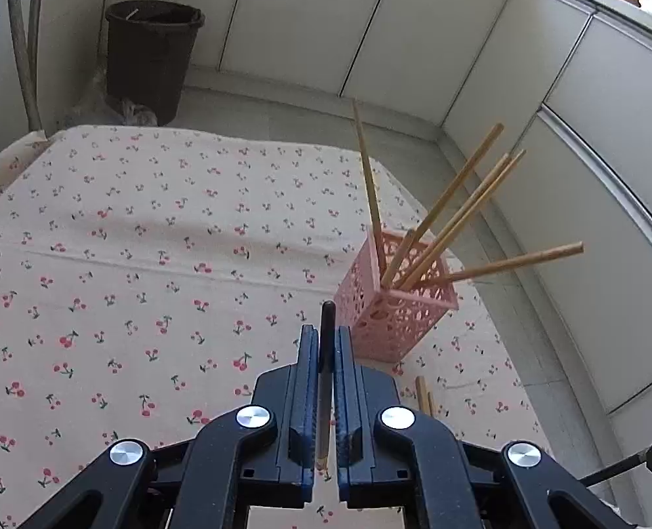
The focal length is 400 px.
- range offset the spot at [370, 59] behind the spot at [570, 336]: 348 mm
- range offset the spot at [523, 181] behind the spot at [597, 252]: 235 mm
- range offset the spot at [635, 311] behind the spot at [38, 190]: 267 mm
- the spot at [597, 252] ↔ the spot at [38, 190] distance: 998 mm
